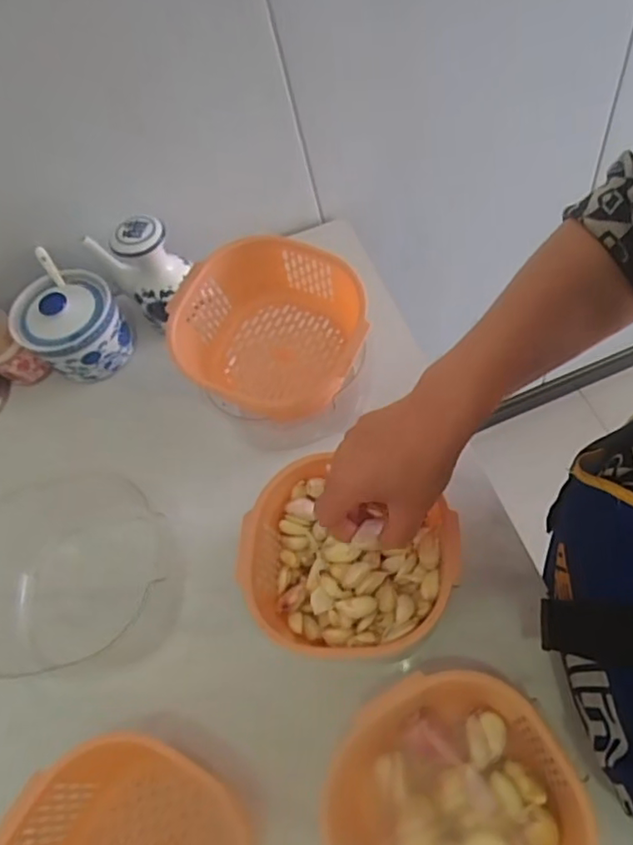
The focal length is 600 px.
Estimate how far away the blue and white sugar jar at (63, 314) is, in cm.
59.9
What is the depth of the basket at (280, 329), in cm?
53.7
